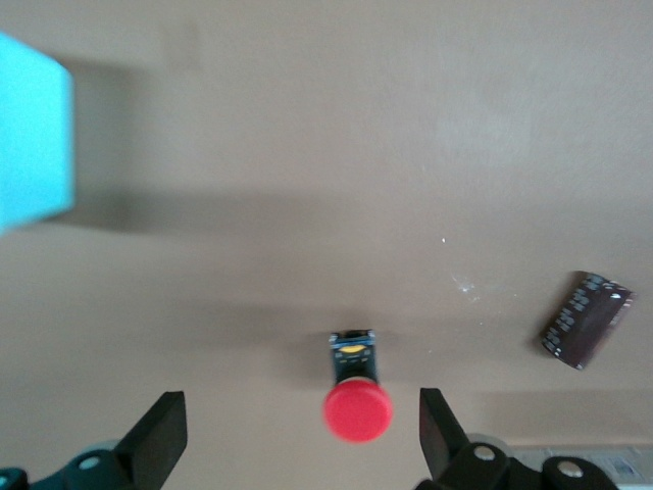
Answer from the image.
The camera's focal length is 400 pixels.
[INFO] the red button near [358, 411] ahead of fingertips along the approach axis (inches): 2.0
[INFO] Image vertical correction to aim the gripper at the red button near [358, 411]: down
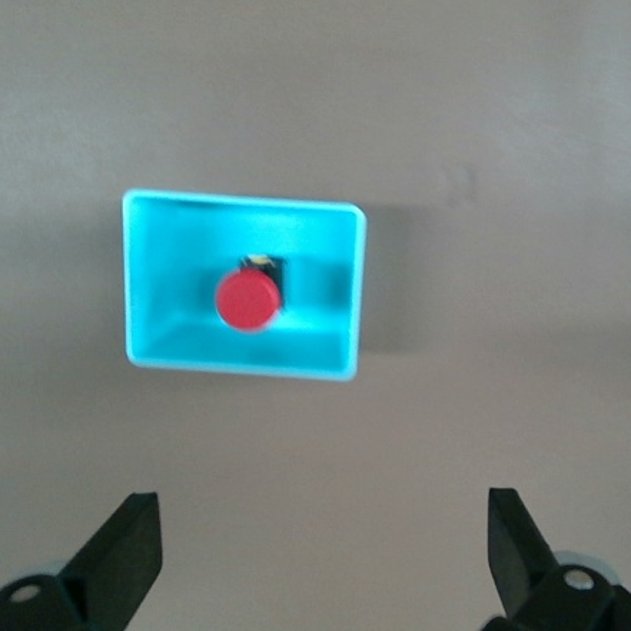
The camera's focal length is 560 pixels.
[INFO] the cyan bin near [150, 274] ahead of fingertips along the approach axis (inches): 8.0
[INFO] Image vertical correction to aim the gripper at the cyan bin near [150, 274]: up
